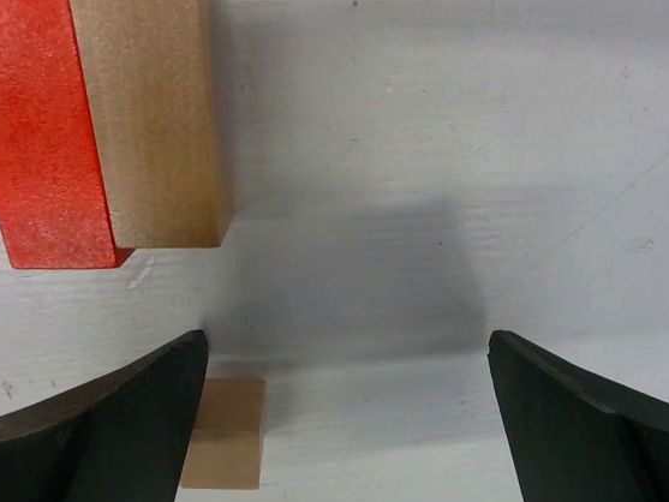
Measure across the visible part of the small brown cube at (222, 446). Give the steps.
Real size: about 3.4 cm
Edges: (219, 489), (227, 379)
Size in the image = sqrt((227 - 219)^2 + (489 - 379)^2) = 110 px
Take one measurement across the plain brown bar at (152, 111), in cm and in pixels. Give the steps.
Real size: about 2.6 cm
Edges: (91, 118), (215, 105)
Size in the image = sqrt((215 - 91)^2 + (118 - 105)^2) = 125 px
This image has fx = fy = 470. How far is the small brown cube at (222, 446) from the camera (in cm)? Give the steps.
Depth = focal length * real size / size in the image = 470 * 3.4 / 110 = 14.5 cm
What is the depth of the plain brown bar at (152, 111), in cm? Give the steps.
Depth = focal length * real size / size in the image = 470 * 2.6 / 125 = 9.8 cm
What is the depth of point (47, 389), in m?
0.15
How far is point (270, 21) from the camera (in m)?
0.12
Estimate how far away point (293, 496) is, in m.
0.19
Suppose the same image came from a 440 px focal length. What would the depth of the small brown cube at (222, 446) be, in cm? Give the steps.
Depth = focal length * real size / size in the image = 440 * 3.4 / 110 = 13.6 cm
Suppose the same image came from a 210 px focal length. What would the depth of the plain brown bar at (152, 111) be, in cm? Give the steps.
Depth = focal length * real size / size in the image = 210 * 2.6 / 125 = 4.4 cm
